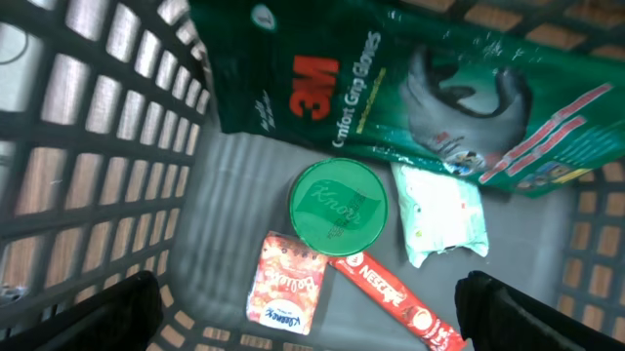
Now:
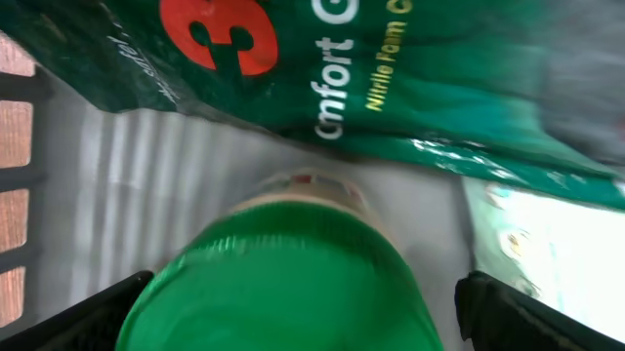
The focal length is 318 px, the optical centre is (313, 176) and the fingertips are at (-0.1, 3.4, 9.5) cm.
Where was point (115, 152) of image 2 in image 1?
[225, 154]
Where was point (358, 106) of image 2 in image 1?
[353, 132]
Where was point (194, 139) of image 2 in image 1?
[268, 149]
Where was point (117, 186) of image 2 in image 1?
[224, 172]
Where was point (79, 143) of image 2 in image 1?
[208, 149]
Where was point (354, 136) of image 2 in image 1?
[348, 145]
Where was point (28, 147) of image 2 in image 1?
[194, 147]
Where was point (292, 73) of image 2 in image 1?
[330, 119]
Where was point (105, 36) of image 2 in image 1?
[254, 99]
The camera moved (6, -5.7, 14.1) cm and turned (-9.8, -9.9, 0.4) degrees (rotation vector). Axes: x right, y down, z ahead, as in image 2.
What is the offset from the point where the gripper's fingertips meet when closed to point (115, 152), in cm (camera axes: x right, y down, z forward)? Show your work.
In image 1: (225, 154)
Lens distortion: small
With the camera's turn undone = (225, 154) rotated by (9.8, 9.9, -0.4) degrees = (280, 100)
Parallax in x = 280 − 115 = 165 px
Pixels from centre = 280 − 313 = -33 px
Depth = (focal length × move right − pixels from centre × move ahead) / parallax = (318 × 6 − (-33) × 14.1) / 165 = (1908 − (-465.3)) / 165 = 2373.3 / 165 = 14.4 cm
Right of the camera = (x − centre x) × depth / focal length = (115 − 313) × 14.4 / 318 = -9.0 cm
Down from the camera = (y − centre y) × depth / focal length = (152 − 176) × 14.4 / 318 = -1.1 cm
Offset = (right, down, depth) − fingertips = (-9.0, -1.1, 14.4) − (-0.1, 3.4, 9.5) = (-8.9, -4.5, 4.9) cm
Between the fingers? no
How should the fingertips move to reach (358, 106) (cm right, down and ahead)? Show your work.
In image 1: (353, 132)
Lens distortion: small
With the camera's turn undone = (353, 132) rotated by (9.8, 9.9, -0.4) degrees = (413, 71)
Parallax in x = 413 − 358 = 55 px
Pixels from centre = 413 − 313 = 100 px
Depth = (focal length × move right − pixels from centre × move ahead) / parallax = (318 × 6 − 100 × 14.1) / 55 = (1908 − 1410) / 55 = 498 / 55 = 9.1 cm
Right of the camera = (x − centre x) × depth / focal length = (358 − 313) × 9.1 / 318 = 1.3 cm
Down from the camera = (y − centre y) × depth / focal length = (106 − 176) × 9.1 / 318 = -2.0 cm
Offset = (right, down, depth) − fingertips = (1.3, -2.0, 9.1) − (-0.1, 3.4, 9.5) = (1.4, -5.4, -0.4) cm
Between the fingers? no
